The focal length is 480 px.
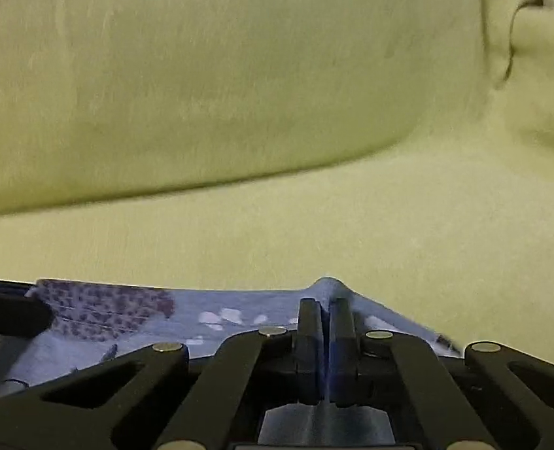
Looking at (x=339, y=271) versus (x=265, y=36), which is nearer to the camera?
(x=339, y=271)

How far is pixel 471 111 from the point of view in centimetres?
49.8

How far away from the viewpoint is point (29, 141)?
41.7 cm

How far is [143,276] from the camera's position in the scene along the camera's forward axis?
1.051 feet

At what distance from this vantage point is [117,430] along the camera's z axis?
62mm

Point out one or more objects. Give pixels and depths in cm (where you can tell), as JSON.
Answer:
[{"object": "garment", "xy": [149, 313]}, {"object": "sofa backrest", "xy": [175, 19], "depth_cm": 40.1}]

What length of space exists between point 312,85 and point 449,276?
0.24m

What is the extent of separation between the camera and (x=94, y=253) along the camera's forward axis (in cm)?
35.7

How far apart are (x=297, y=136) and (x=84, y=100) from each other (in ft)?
0.68

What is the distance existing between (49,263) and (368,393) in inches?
12.51

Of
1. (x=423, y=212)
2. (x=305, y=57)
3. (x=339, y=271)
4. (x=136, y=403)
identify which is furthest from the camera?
(x=305, y=57)

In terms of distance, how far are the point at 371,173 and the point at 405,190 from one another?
5.0cm

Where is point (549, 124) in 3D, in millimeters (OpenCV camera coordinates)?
(267, -97, 420)

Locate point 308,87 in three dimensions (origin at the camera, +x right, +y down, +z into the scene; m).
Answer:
(0.029, -0.131, 0.452)

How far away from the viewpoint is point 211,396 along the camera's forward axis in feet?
0.24

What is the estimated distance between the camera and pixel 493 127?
0.49m

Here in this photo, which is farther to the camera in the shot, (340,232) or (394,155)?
(394,155)

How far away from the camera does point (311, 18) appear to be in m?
0.43
